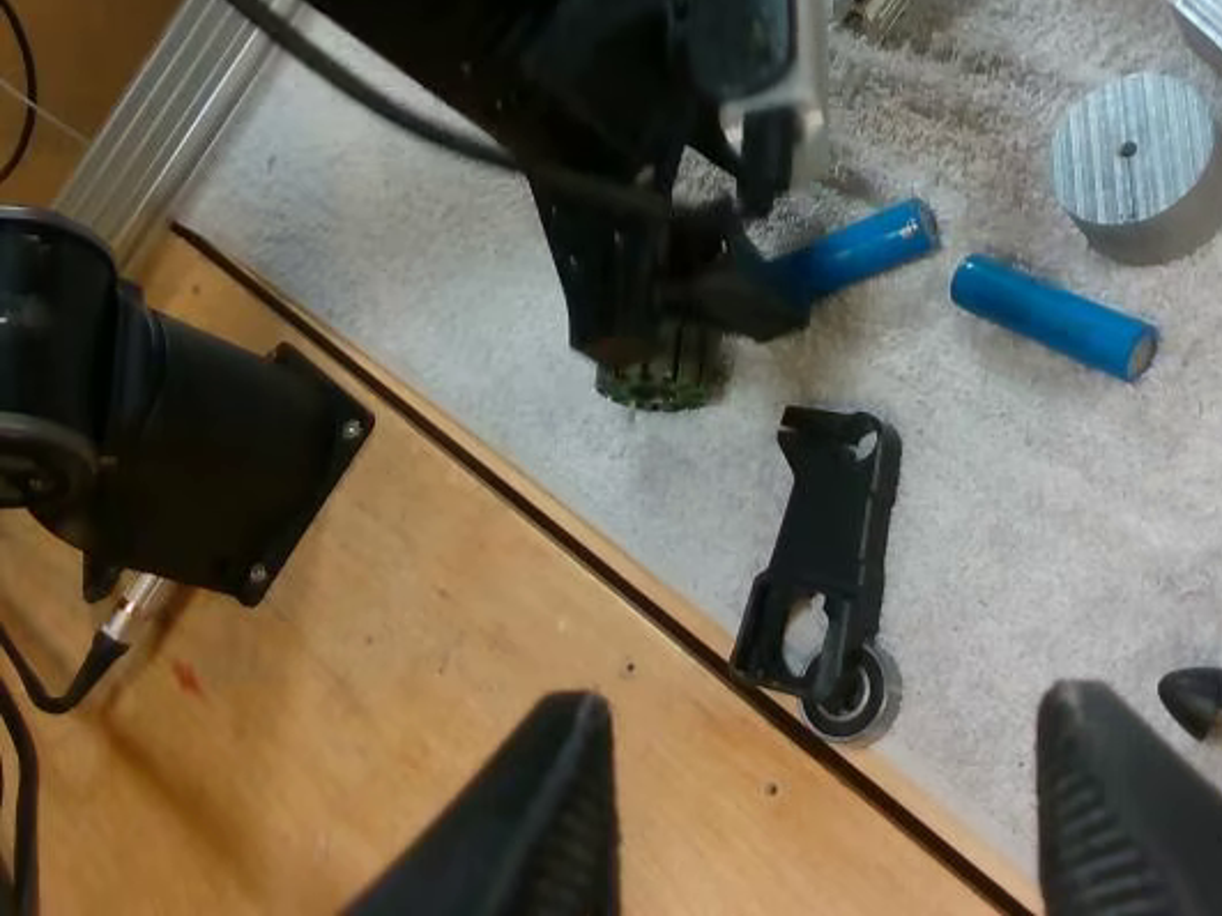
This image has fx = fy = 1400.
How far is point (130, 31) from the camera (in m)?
1.172
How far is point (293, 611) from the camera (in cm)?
56.8
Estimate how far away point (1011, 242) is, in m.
0.453
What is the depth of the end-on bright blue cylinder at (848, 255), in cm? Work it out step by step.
True size: about 5.3 cm
Endpoints: (791, 280), (935, 219)
Apparent size = sqrt((935 - 791)^2 + (280 - 219)^2) = 156 px
Distance from the camera = focal length * true size / apparent size = 1400 * 5.3 / 156 = 47.6 cm
